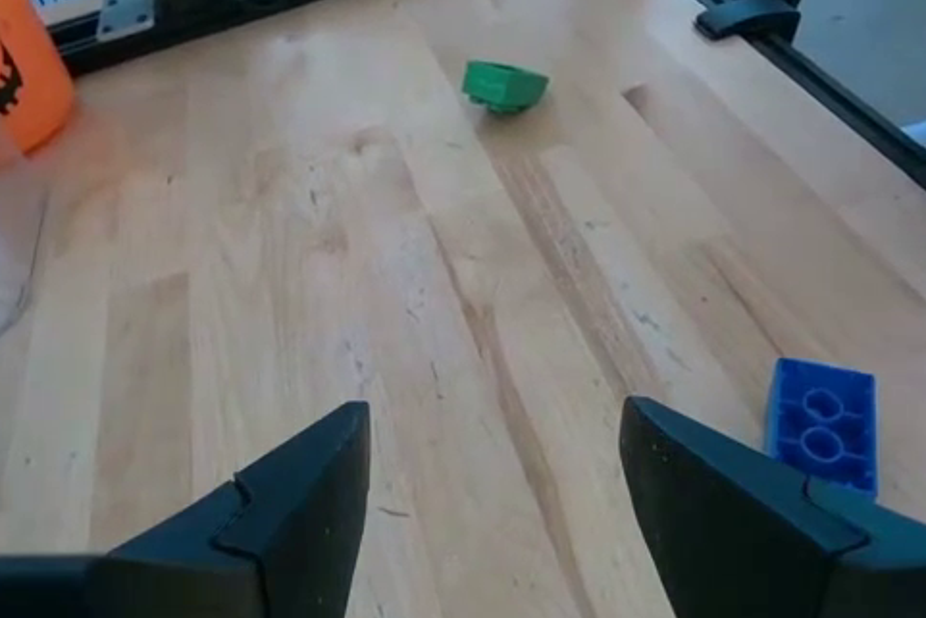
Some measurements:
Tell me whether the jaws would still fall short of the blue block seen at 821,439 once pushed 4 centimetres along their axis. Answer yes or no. yes
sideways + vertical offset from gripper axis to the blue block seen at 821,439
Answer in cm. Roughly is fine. right by 13 centimetres / down by 6 centimetres
